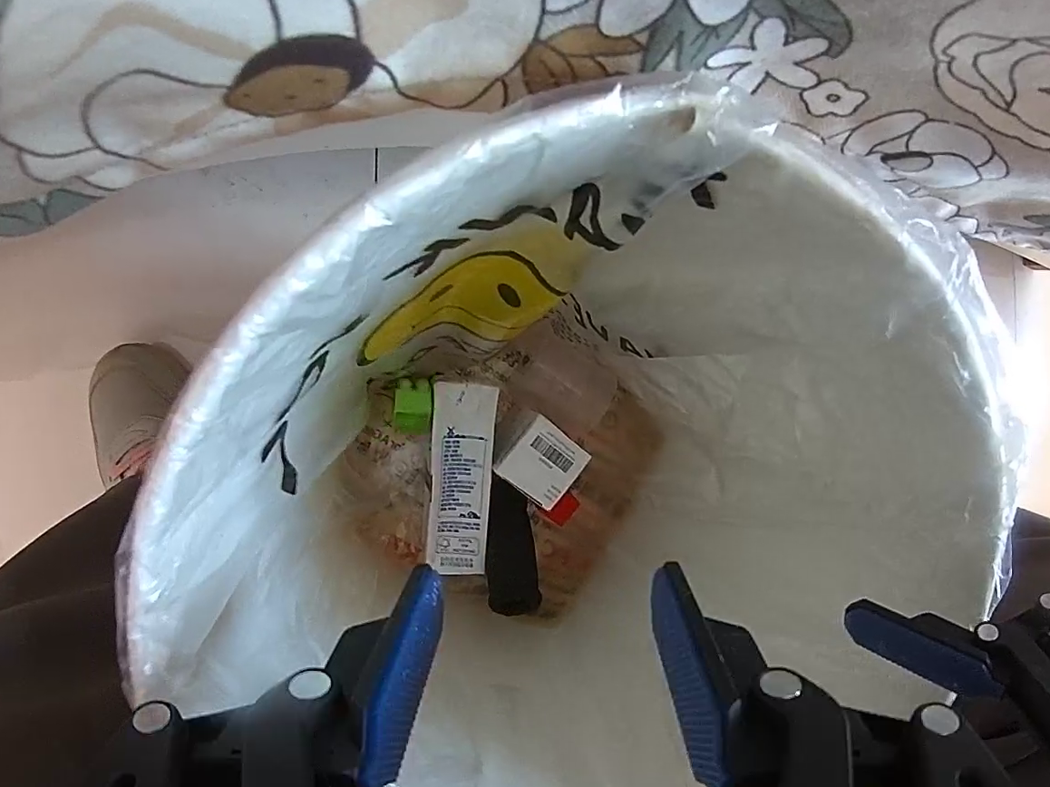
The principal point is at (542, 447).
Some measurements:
In centimeters, what is the displacement from the camera's optical center to the white tag? Use the axes x right, y down, z forward.
=> (-5.4, 3.1, 32.4)
